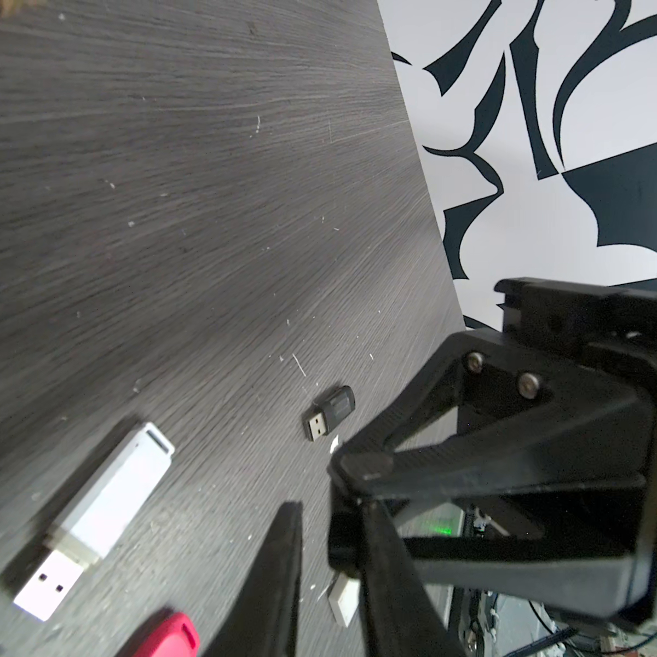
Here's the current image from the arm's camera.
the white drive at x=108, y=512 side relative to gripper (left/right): Left
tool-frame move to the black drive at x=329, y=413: 0.3 cm right; 6.6 cm down; 11.7 cm forward
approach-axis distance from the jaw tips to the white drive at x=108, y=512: 1.5 cm
